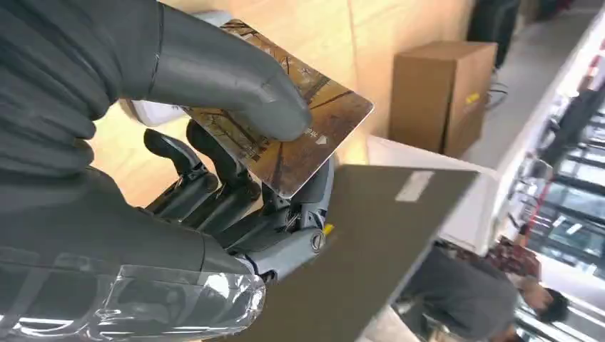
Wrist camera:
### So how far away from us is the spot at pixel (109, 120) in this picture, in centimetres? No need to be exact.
28cm

